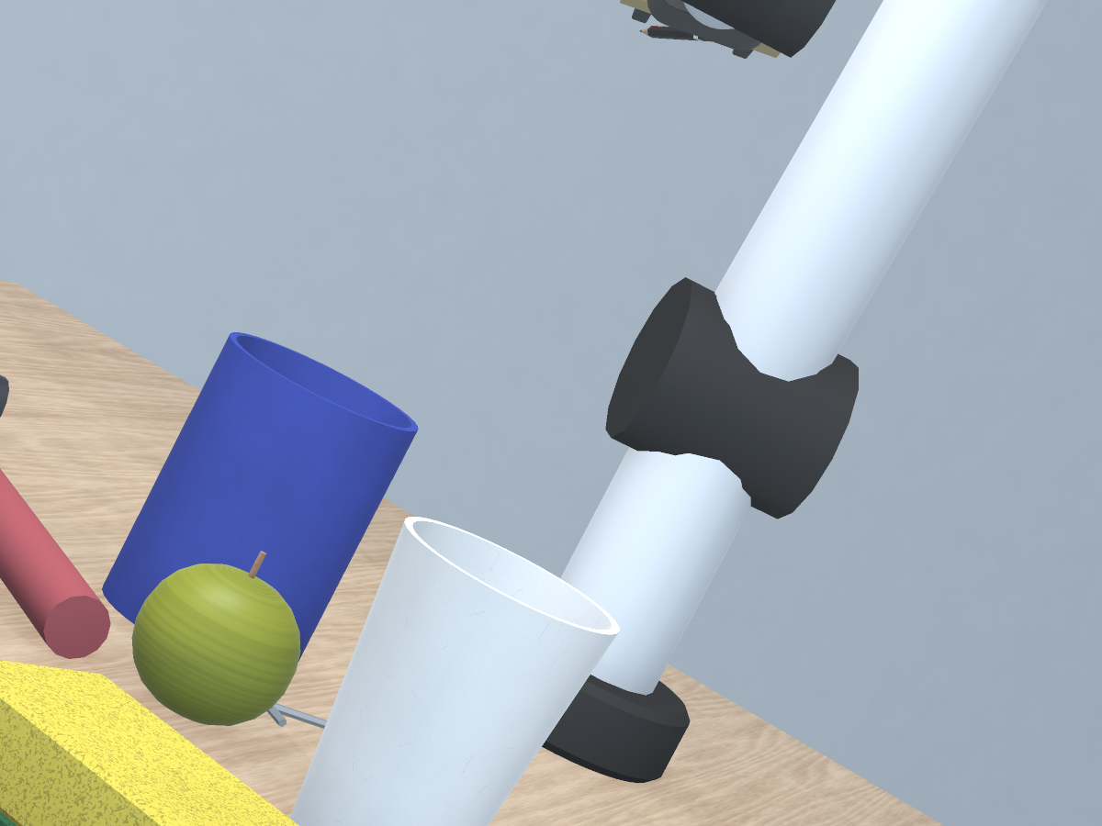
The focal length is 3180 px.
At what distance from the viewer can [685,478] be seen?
138.5 centimetres

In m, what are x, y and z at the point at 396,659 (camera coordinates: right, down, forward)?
(-0.051, 0.081, 1.045)

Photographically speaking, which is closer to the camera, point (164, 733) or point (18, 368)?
point (164, 733)

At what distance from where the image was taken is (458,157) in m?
5.176

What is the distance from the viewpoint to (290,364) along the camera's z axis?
1.299 m

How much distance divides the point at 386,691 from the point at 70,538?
0.314 metres

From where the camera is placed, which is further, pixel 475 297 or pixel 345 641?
pixel 475 297

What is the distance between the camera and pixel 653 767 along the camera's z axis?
1.404 m

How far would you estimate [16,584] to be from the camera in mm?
1172

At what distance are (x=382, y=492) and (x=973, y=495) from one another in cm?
466.7

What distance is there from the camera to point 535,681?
41.03 inches

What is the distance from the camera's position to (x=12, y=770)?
93.8 cm

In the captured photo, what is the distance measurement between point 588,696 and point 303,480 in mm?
209

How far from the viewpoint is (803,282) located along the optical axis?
4.468ft

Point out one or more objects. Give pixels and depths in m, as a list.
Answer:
- mug (267,480): 1.227 m

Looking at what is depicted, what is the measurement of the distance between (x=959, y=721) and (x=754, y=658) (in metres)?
0.495

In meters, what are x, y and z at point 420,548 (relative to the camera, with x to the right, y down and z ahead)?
(-0.043, 0.045, 1.045)

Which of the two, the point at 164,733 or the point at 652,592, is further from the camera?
the point at 652,592
